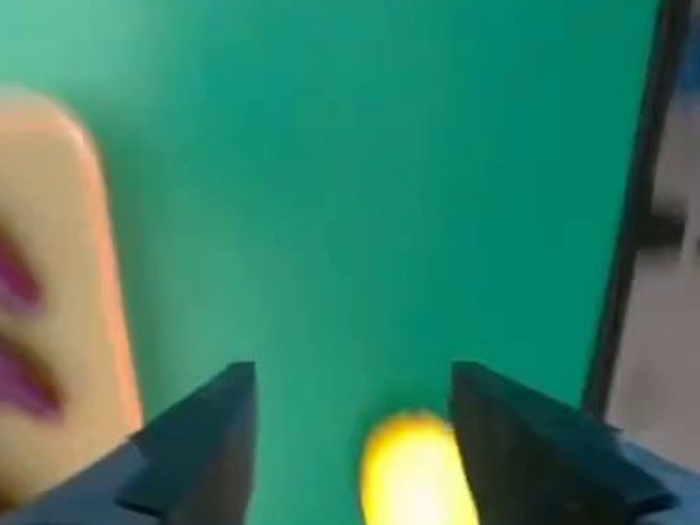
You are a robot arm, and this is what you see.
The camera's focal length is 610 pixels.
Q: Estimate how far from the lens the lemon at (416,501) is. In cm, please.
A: 25.0 centimeters
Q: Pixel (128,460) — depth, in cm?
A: 6.6 centimeters
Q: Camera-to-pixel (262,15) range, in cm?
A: 22.5 centimeters
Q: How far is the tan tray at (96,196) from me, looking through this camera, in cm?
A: 22.3 centimeters
